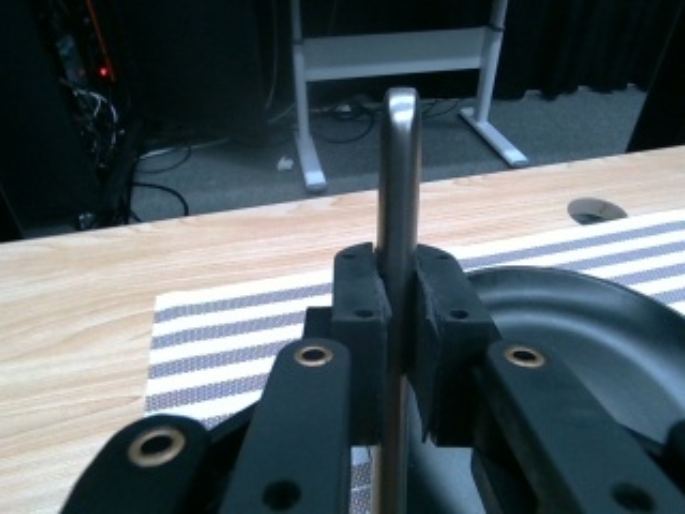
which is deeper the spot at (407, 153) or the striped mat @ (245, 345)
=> the striped mat @ (245, 345)
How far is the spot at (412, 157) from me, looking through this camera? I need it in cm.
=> 9.0 cm
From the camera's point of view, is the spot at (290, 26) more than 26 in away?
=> yes
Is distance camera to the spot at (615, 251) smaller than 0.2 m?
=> no
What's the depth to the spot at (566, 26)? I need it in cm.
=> 196.6 cm
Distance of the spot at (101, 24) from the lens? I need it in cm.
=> 153.7 cm
